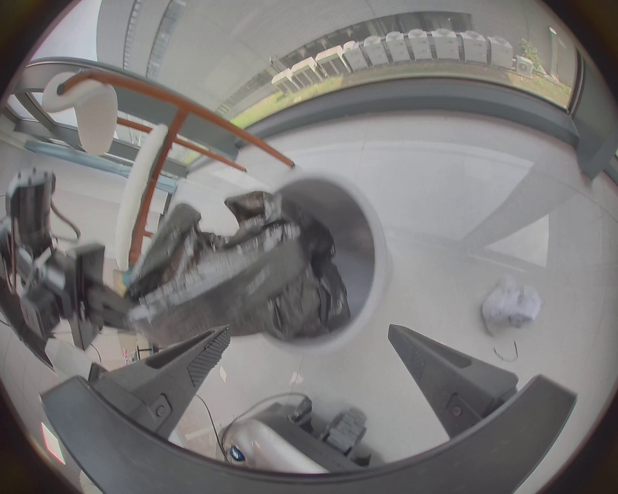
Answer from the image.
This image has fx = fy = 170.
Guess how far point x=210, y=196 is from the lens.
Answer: 1.015 meters.
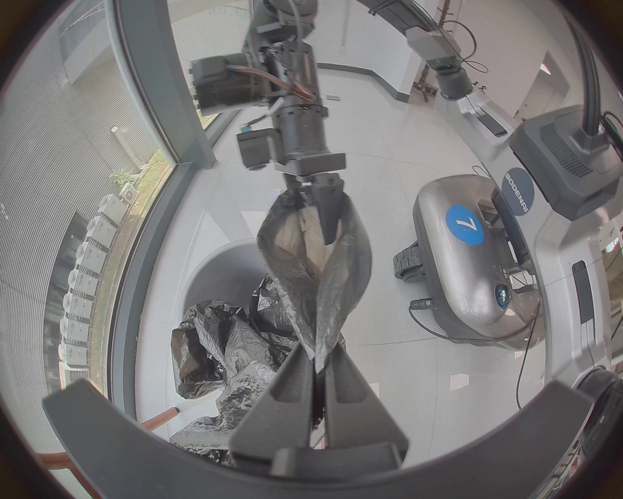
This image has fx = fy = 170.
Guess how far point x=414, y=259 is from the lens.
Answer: 0.387 meters.
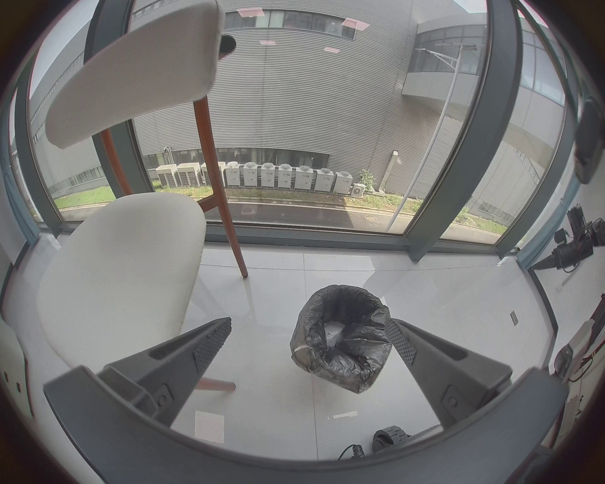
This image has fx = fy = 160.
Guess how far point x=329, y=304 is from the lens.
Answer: 0.397 meters.
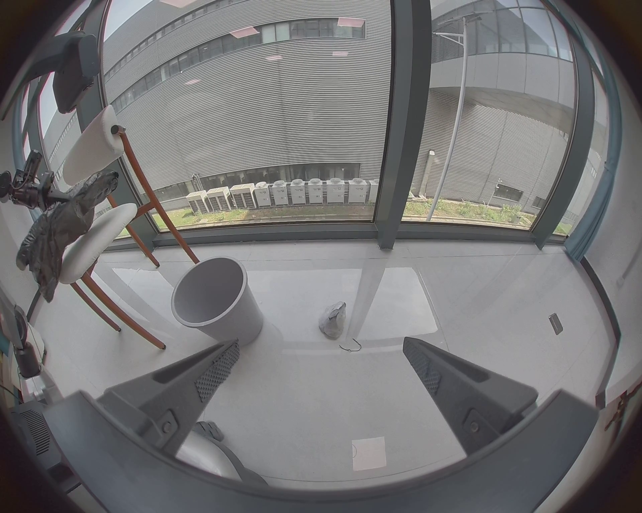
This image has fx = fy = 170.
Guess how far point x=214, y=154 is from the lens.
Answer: 0.639 meters.
